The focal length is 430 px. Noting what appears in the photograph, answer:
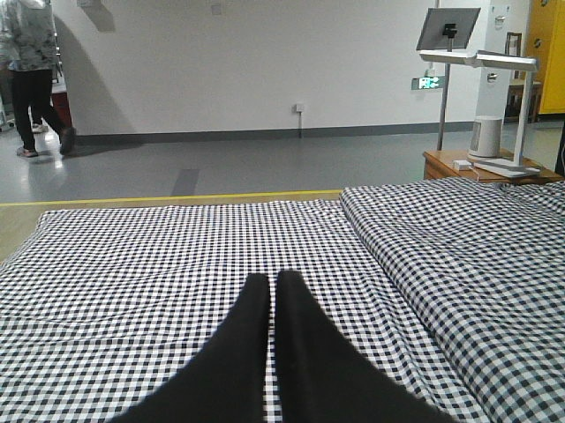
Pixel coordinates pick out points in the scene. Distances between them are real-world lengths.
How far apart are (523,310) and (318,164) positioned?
3094 mm

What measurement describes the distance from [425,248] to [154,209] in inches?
35.92

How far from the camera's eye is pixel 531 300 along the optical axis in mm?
806

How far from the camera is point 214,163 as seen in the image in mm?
3961

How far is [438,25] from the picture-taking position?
218.8 cm

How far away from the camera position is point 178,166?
154.76 inches

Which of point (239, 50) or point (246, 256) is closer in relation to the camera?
point (246, 256)

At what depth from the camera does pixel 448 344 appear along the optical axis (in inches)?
30.17

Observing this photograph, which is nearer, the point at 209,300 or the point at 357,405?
the point at 357,405

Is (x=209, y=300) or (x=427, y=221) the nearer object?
(x=209, y=300)

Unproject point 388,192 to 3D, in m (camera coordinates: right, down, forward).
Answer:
(0.377, -0.002, 1.416)

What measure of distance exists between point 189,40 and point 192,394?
187.38 inches

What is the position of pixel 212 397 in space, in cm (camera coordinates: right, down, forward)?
(-0.9, 3.0, 6.4)

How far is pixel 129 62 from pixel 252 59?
1265mm

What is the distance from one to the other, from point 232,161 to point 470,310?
3340 mm

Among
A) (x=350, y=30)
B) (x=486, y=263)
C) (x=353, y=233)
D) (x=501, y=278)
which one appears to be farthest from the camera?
(x=350, y=30)

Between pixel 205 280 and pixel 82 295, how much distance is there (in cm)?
27.6

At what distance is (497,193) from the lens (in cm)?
130.6

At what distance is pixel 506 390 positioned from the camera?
2.072 feet

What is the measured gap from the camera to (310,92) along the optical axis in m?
4.708

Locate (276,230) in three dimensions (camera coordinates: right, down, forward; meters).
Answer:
(0.013, 0.113, 1.315)

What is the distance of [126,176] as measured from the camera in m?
3.658

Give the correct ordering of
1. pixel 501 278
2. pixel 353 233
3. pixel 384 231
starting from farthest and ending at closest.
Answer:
pixel 353 233 > pixel 384 231 > pixel 501 278
